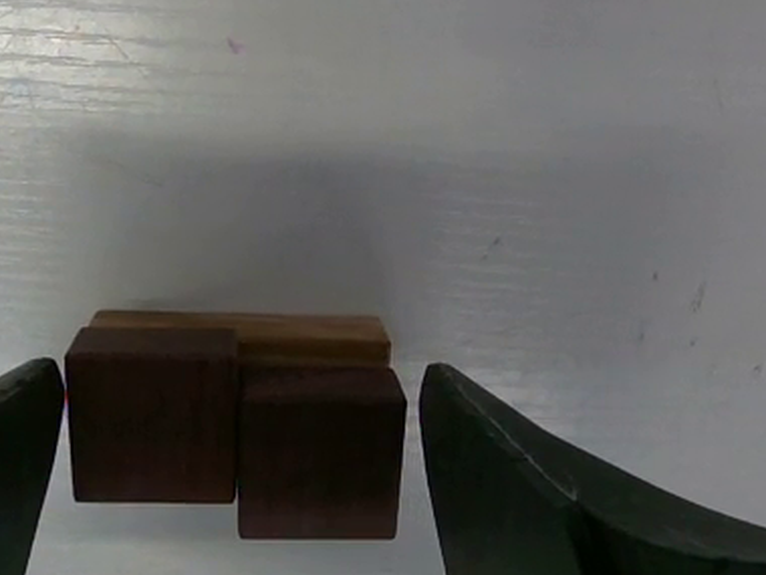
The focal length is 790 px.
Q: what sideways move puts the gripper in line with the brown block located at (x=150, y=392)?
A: The side-to-side move that centers the gripper on the brown block located at (x=150, y=392) is 0.6in to the left.
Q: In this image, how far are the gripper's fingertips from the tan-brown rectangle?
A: The distance separating the tan-brown rectangle from the fingertips is 0.5in.
